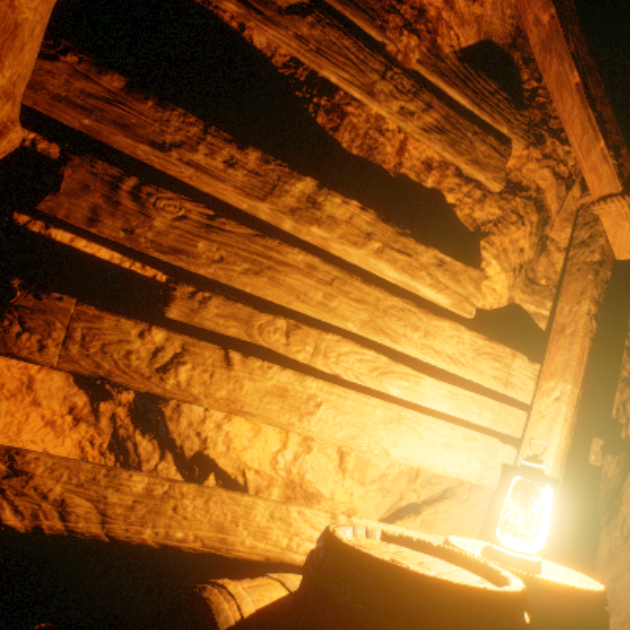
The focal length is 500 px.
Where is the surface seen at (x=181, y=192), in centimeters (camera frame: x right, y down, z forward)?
(-56, -52, 240)

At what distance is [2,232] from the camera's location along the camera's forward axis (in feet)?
7.31

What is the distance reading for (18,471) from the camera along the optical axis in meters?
1.74

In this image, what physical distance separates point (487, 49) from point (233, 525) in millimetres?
2705

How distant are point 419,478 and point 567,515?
1157 millimetres

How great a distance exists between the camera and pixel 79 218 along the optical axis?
6.29 ft

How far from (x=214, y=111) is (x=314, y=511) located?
1809 mm

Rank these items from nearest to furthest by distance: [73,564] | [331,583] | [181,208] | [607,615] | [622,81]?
[331,583] < [607,615] < [181,208] < [73,564] < [622,81]

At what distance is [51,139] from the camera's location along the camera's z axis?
7.52 feet

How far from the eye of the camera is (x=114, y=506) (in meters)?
1.82

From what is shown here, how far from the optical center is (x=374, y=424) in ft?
7.31

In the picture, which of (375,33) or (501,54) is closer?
(375,33)

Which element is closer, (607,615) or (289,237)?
(607,615)

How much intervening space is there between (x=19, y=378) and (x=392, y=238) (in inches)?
66.9

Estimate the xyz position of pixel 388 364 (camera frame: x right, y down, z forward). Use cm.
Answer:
(35, 24, 229)

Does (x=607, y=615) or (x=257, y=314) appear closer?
(x=607, y=615)

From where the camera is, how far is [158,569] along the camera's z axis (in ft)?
7.74

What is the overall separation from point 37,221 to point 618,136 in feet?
8.67

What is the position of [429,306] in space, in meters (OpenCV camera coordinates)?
(0.61, -0.04, 2.62)

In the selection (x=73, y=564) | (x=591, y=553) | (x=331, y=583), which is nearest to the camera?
(x=331, y=583)

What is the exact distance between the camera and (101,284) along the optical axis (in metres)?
2.34

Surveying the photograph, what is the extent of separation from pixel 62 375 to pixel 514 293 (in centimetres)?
235

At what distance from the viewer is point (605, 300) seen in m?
2.98
